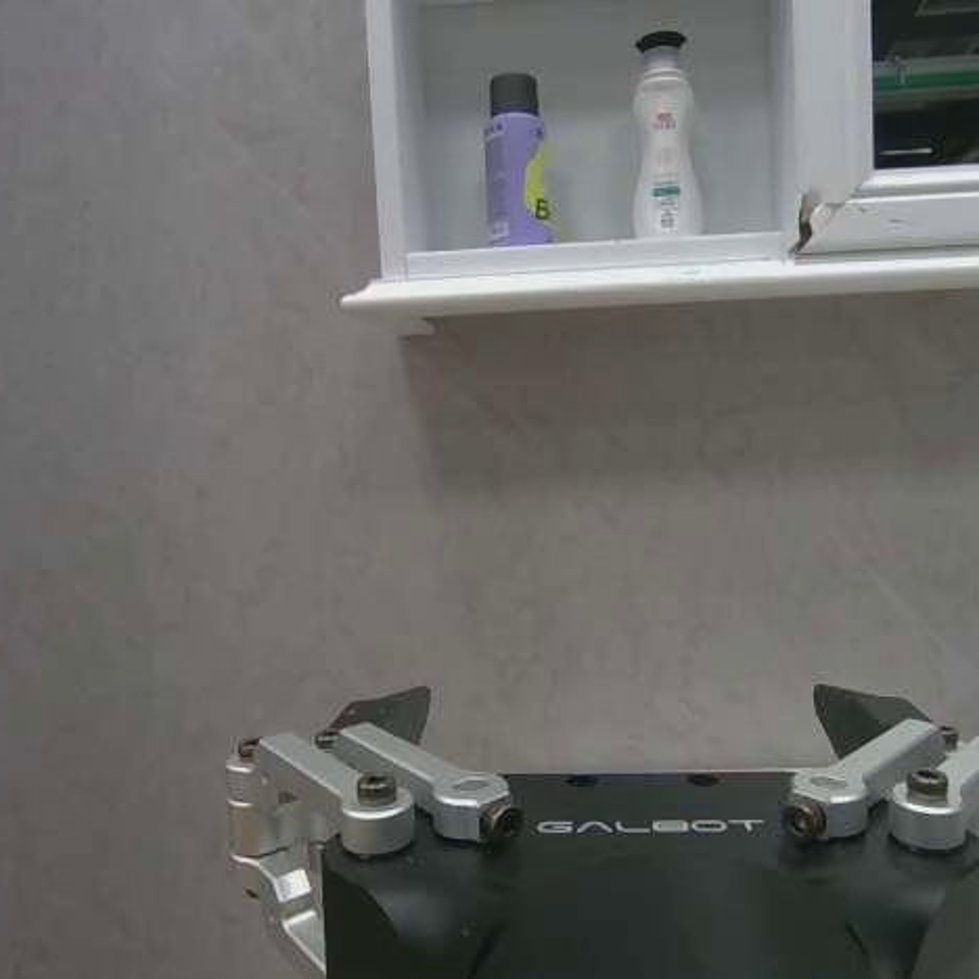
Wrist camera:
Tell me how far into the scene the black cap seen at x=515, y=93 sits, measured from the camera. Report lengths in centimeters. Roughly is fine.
The black cap seen at x=515, y=93 has a depth from the camera of 56 centimeters.
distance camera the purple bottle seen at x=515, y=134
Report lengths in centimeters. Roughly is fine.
In camera coordinates, the purple bottle seen at x=515, y=134 has a depth of 56 centimeters.
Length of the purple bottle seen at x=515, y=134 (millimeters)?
The estimate for the length of the purple bottle seen at x=515, y=134 is 117 millimeters.
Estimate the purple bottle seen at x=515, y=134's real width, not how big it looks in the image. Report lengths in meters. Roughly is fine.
For the purple bottle seen at x=515, y=134, the width is 0.04 meters.
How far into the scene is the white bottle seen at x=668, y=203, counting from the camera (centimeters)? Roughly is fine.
The z-distance from the camera to the white bottle seen at x=668, y=203 is 57 centimeters.
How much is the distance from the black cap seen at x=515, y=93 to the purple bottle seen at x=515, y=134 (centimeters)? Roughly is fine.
Straight-line distance, the black cap seen at x=515, y=93 to the purple bottle seen at x=515, y=134: 3 centimeters.
